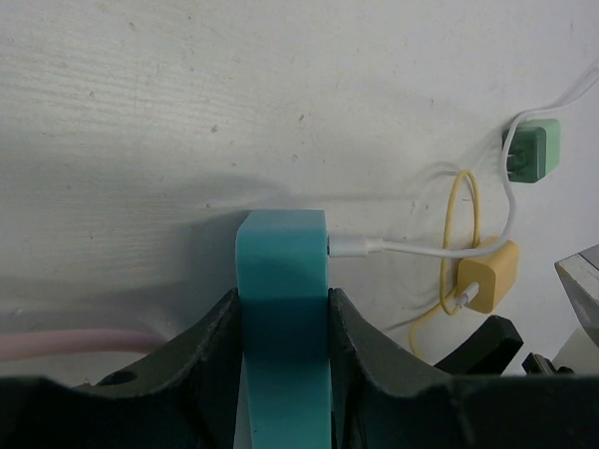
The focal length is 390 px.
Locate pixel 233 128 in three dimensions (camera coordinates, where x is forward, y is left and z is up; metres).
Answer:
(0.161, 0.027, 0.039)

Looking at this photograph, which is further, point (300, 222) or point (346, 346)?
point (300, 222)

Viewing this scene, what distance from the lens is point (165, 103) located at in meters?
0.144

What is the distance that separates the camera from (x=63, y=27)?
0.400 ft

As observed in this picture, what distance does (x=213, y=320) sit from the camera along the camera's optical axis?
0.109 metres

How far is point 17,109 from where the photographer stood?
11.8 cm

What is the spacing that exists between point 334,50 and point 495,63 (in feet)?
0.506

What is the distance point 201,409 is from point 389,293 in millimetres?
179

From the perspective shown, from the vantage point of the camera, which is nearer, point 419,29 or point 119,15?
point 119,15

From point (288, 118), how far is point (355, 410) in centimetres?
13.2

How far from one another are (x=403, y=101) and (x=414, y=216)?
0.233 feet

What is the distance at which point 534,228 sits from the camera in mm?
360

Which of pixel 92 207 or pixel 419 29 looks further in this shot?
pixel 419 29

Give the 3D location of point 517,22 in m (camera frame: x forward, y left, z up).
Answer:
(0.281, -0.161, 0.149)

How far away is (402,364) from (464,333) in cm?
26.9

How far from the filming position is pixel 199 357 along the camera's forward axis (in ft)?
0.275

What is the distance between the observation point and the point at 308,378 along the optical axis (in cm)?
13.7

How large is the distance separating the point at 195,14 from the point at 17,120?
7.1 centimetres

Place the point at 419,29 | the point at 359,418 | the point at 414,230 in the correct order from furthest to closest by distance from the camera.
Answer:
the point at 414,230, the point at 419,29, the point at 359,418

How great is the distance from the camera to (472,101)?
0.862 feet

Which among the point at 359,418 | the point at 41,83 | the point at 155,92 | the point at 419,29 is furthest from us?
the point at 419,29

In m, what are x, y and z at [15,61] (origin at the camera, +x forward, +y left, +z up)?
(0.116, 0.084, 0.048)

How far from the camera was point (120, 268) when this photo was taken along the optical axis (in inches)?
5.64
